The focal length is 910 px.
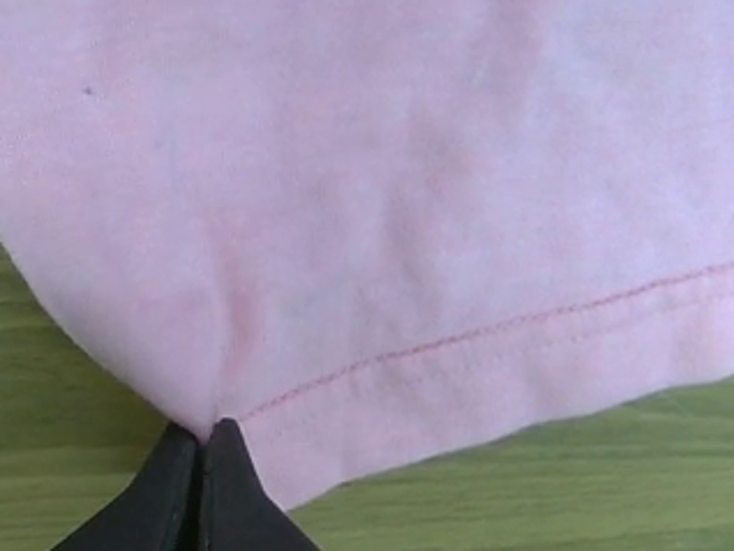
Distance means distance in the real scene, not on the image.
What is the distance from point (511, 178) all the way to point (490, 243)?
0.038 feet

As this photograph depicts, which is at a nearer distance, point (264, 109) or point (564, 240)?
point (264, 109)

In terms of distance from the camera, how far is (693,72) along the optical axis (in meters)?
0.165

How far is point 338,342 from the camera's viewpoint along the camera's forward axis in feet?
0.530

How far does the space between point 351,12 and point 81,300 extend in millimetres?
63

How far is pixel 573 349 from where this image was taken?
175 mm

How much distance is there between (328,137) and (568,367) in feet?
0.214

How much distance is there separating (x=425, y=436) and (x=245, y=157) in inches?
2.55

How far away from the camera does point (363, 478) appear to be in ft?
0.586

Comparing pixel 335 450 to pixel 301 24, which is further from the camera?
pixel 335 450

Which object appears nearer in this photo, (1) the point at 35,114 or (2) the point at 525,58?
(1) the point at 35,114

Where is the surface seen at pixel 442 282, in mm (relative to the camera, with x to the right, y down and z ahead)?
(13, 1, 162)

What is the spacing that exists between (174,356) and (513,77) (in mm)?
73

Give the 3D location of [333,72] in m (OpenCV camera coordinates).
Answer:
(-0.006, -0.032, 0.146)

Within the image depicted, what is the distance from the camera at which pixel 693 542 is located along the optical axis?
0.212 m

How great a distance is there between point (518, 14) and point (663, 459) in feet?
0.334

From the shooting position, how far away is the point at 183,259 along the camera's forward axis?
14.7 centimetres

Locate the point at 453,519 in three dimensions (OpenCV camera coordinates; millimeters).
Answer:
(18, 51, 189)

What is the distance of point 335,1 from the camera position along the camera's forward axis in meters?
0.143

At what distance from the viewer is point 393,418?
0.171 m

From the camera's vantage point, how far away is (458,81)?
6.00 inches
